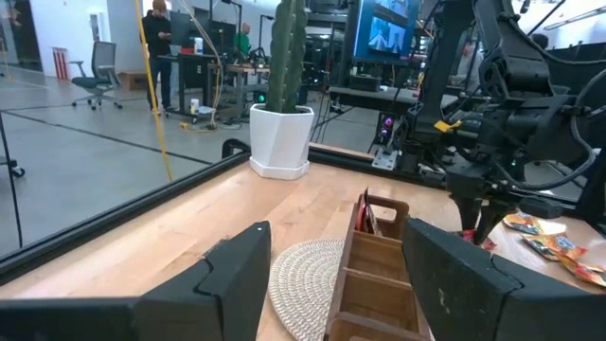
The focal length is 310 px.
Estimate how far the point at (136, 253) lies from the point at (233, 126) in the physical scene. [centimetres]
roughly 427.0 centimetres
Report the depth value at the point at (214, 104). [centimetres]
roughly 462.6 centimetres
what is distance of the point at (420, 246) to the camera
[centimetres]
roughly 9.0 centimetres
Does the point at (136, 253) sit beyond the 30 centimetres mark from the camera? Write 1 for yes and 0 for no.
1
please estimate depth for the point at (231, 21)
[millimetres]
roughly 4387 millimetres
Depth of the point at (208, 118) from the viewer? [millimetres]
roughly 4509 millimetres
